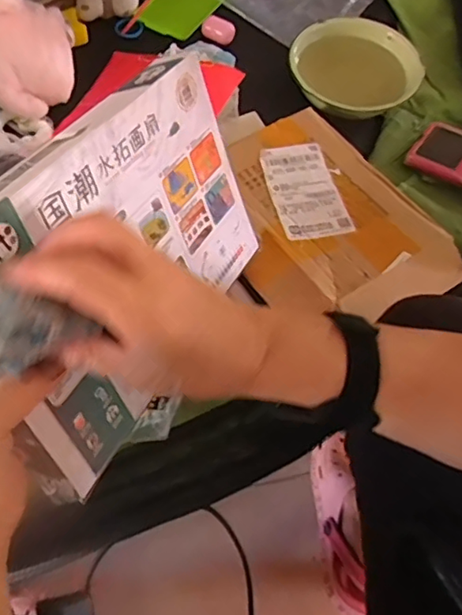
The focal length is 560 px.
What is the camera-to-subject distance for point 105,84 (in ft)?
2.332

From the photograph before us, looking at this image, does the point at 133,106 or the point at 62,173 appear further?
the point at 133,106

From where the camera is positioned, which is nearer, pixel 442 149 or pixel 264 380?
pixel 264 380

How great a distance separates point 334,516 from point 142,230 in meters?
0.547

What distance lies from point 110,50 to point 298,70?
271 mm

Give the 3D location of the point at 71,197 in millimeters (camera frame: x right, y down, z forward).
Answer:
(-102, -70, 348)

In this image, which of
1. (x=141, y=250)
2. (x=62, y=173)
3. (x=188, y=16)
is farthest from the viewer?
(x=188, y=16)

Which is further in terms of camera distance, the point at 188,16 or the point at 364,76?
the point at 188,16

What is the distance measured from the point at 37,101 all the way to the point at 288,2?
43.4cm

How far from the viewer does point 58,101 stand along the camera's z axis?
689mm

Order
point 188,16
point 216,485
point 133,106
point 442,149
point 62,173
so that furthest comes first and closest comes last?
point 188,16 > point 442,149 > point 216,485 > point 133,106 > point 62,173

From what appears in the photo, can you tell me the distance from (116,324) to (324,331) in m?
0.131

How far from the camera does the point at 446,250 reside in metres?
0.601

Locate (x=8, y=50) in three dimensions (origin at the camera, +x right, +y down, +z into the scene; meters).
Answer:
(-0.270, -0.310, 0.628)

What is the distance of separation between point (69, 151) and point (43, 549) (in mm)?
364

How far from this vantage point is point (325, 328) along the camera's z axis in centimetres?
35.9

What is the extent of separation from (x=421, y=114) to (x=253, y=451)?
0.500 metres

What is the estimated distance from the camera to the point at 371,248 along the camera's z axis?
61.6 centimetres

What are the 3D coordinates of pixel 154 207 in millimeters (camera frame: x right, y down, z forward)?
(-59, -77, 421)

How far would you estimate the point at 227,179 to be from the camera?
504mm

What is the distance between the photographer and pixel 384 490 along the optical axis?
47.4 cm

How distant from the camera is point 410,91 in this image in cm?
71.5

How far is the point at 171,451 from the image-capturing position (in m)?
0.565
